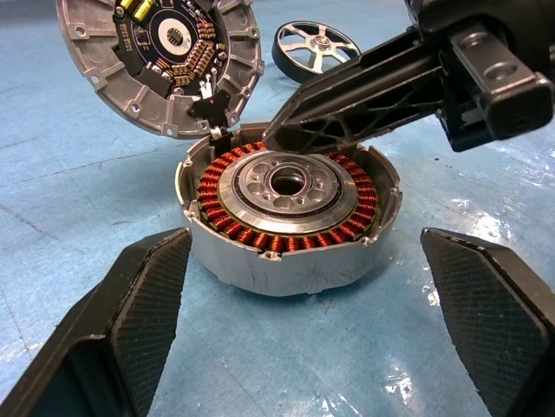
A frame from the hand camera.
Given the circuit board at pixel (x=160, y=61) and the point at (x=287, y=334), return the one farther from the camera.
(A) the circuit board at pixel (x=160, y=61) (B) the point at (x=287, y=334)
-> A
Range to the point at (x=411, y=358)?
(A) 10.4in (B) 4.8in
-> B
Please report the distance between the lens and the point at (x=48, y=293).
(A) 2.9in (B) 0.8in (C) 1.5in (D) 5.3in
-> D
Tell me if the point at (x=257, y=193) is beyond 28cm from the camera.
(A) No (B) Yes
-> A
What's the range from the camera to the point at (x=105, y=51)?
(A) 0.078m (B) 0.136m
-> B
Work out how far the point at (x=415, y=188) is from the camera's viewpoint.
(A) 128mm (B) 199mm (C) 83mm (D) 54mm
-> B
